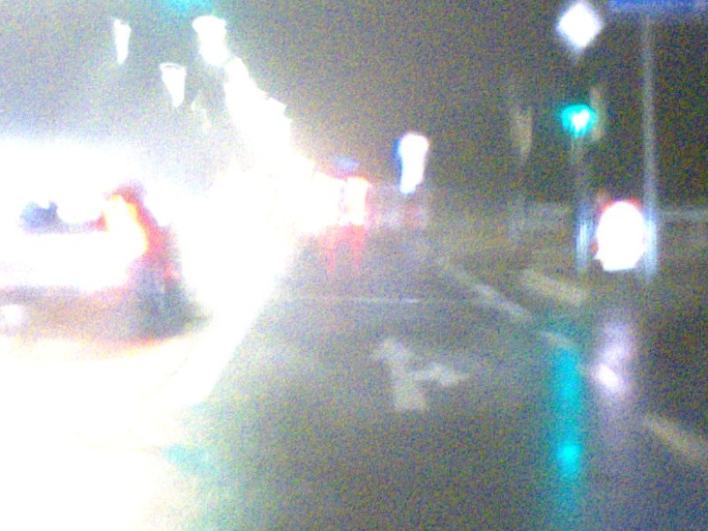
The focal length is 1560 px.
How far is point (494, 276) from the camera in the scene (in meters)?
24.4

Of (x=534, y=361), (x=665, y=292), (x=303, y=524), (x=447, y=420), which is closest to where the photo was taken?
(x=303, y=524)

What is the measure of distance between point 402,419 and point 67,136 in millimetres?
40947

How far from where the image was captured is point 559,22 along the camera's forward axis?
87.3 feet

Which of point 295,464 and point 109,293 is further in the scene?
point 109,293

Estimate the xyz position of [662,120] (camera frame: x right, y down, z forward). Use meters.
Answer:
(4.59, -2.05, 23.07)

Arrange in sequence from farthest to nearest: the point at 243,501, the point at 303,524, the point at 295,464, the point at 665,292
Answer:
the point at 665,292
the point at 295,464
the point at 243,501
the point at 303,524

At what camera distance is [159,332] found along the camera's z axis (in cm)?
1509

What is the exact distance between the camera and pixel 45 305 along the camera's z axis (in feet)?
51.7

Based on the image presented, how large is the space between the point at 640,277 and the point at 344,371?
11802mm

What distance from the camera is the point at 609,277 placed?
23.2m

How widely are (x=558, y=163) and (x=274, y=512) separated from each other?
16.7 meters

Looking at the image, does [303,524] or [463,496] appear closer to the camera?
[303,524]

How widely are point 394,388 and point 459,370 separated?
119 centimetres

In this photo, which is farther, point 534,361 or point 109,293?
point 109,293

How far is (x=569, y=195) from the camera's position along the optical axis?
23218 millimetres

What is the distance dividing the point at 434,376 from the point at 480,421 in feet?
6.37

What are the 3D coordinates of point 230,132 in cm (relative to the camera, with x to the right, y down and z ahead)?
(-71, -73, 898)

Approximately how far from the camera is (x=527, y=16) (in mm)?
26711

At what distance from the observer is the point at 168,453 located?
28.0ft

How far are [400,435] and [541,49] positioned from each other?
18176 millimetres

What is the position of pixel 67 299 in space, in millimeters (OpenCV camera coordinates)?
(-2842, 313, 15570)

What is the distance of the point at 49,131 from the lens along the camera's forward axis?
4933 centimetres
